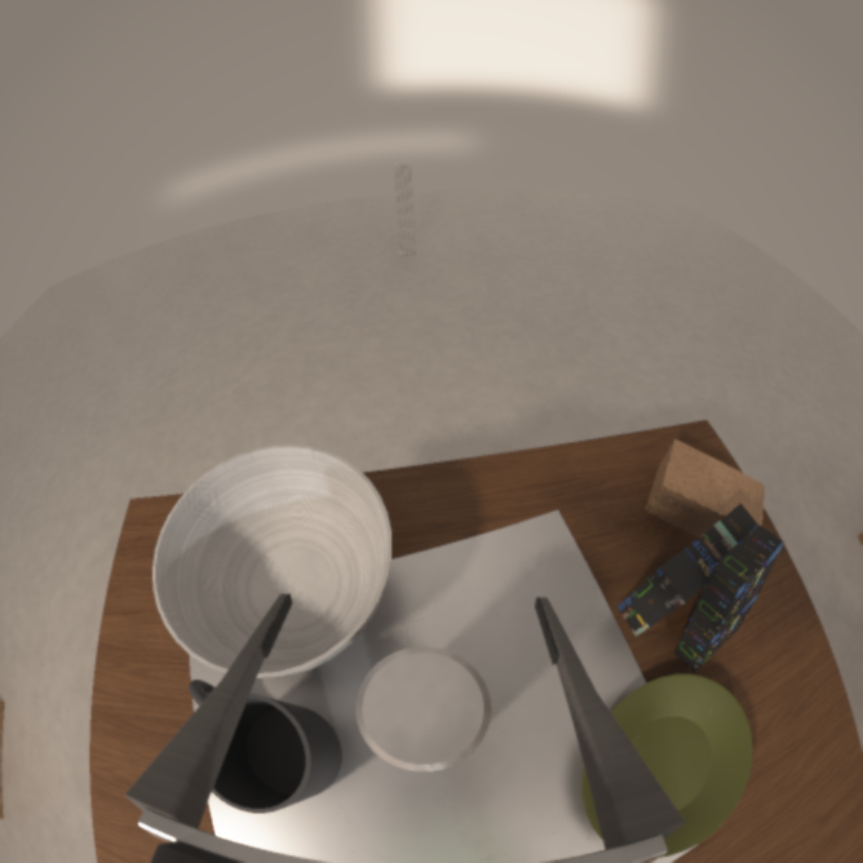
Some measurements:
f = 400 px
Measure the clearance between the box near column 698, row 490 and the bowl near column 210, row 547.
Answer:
9.8 in.
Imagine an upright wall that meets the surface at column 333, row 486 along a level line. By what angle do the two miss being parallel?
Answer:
24 degrees.
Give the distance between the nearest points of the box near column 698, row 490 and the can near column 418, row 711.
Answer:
9.7 in.
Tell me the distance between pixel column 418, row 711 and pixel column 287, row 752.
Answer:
6.4 in.
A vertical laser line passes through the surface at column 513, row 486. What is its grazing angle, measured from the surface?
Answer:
90 degrees.
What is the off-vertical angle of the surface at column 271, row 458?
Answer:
11 degrees.
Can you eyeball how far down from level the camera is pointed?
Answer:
48 degrees.
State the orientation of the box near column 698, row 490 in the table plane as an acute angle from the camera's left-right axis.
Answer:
35 degrees.
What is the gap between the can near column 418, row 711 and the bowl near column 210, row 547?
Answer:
1.2 in.
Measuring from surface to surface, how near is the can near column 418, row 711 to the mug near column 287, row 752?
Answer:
1.5 in.
